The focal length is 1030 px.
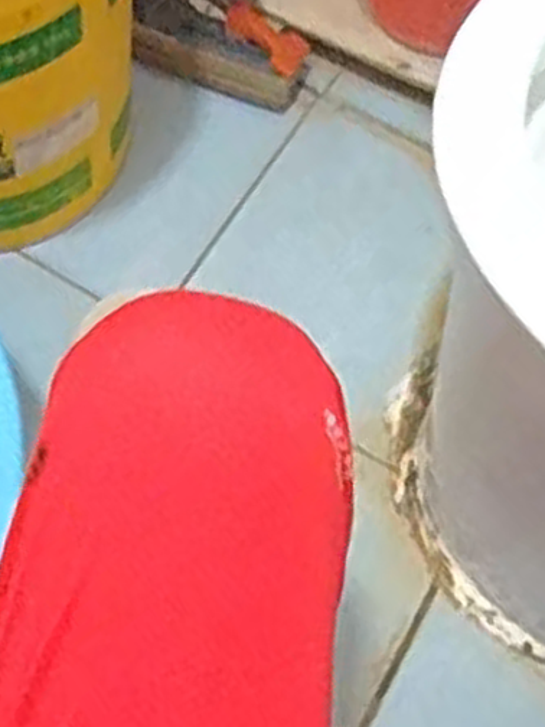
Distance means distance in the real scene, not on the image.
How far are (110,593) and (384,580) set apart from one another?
1.572ft

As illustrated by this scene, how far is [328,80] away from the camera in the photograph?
992 mm

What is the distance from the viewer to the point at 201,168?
0.92m

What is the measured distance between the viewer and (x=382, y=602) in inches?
31.06

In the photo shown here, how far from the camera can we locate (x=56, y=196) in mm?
841

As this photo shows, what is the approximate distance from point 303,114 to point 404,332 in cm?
22.9

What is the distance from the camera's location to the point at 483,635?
79.5 cm

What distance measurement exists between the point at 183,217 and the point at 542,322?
1.590ft

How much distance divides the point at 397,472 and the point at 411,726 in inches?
7.42

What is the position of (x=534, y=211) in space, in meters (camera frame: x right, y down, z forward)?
(0.136, -0.081, 0.554)

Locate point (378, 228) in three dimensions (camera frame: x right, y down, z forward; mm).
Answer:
(95, -124, 947)

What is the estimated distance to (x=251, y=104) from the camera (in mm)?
952

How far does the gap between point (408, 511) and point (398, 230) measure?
267 millimetres

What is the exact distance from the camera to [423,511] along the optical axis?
32.73 inches

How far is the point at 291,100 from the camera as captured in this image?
96.8 cm

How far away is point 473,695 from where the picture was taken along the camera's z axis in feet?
2.54

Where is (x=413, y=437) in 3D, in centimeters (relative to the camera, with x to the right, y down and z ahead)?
(11.1, 5.8, 85.1)
